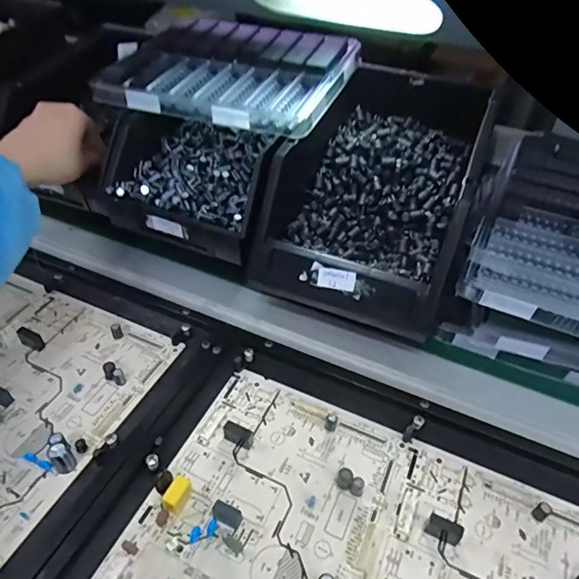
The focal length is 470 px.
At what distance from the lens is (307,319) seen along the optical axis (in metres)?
0.409

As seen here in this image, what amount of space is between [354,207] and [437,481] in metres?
0.247

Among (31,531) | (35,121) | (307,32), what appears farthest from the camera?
(307,32)

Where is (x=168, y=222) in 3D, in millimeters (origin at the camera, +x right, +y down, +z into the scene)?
(-107, -59, 416)

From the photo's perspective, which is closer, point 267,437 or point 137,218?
point 267,437

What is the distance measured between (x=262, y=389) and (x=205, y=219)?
156 mm

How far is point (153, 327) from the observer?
41.2cm

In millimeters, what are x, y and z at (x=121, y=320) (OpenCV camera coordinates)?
(-148, 27, 414)

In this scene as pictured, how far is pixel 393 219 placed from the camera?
1.416 ft

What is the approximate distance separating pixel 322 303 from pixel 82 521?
0.226 metres

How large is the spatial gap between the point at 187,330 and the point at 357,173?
0.216m

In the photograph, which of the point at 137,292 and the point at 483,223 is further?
the point at 137,292

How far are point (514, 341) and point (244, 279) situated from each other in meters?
0.222

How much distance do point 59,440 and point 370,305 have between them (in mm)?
240

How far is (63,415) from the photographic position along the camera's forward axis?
34.7 centimetres

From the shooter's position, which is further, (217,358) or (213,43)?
(213,43)

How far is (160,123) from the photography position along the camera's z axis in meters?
0.448

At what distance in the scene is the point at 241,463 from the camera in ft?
1.069

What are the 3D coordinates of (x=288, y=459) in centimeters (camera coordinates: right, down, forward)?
(-0.1, 11.9, 32.8)

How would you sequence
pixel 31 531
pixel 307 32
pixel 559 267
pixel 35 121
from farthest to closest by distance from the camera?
pixel 307 32 → pixel 35 121 → pixel 559 267 → pixel 31 531

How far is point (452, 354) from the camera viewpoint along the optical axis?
0.391 meters

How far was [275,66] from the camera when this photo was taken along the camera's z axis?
447 mm

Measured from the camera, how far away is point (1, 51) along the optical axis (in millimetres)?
520
